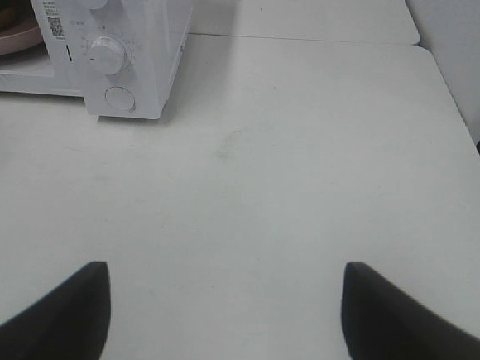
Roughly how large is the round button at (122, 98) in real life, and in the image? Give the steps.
True size ~ 3.5 cm
Opposite edges: (106, 98), (134, 98)
Size in pixels = 134 - 106 = 28 px
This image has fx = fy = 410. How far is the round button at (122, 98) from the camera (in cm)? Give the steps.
Depth = focal length * true size / size in pixels = 410 * 3.5 / 28 = 51.2 cm
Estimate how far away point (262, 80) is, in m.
0.61
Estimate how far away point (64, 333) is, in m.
0.09
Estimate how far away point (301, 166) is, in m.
0.49
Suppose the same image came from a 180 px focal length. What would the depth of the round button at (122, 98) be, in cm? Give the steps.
Depth = focal length * true size / size in pixels = 180 * 3.5 / 28 = 22.5 cm
